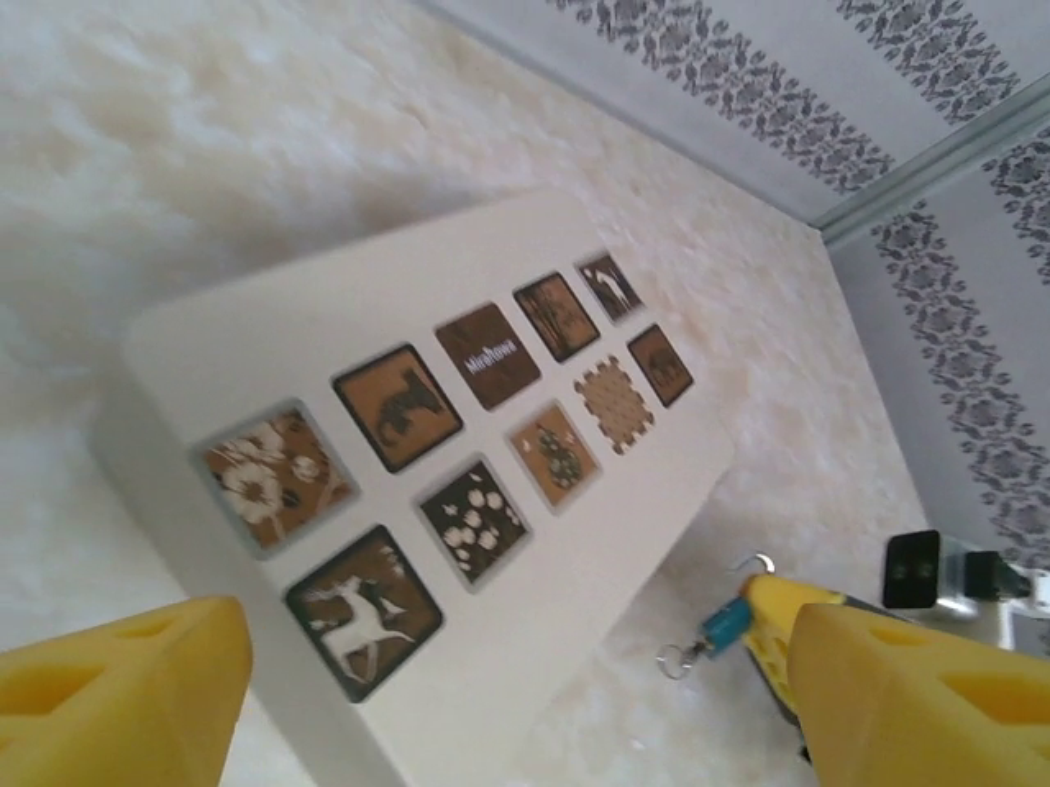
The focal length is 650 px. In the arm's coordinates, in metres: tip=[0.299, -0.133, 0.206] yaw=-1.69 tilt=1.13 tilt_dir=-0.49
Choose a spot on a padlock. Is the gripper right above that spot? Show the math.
Padlock: pixel (727, 622)
Going straight down, the gripper lands at: (182, 719)
Error right in the image ≈ 0.205 m
Error up in the image ≈ 0.049 m
Image right, in the arm's axes = (cos(yaw), sin(yaw)) = (cos(-1.69), sin(-1.69)) = (-0.119, -0.993)
Image up, in the arm's axes = (-sin(yaw), cos(yaw)) = (0.993, -0.119)
Move = error right × image right + error up × image up = 0.205 × (-0.119, -0.993) + 0.049 × (0.993, -0.119) = (0.024, -0.209) m
Goal = tip + move = (0.299, -0.133) + (0.024, -0.209) = (0.323, -0.342) m
Length of the move = √(0.024² + (-0.209)²) = 0.210 m
Lined up (within 0.02 m)? 0.210 ≥ 0.02, so no
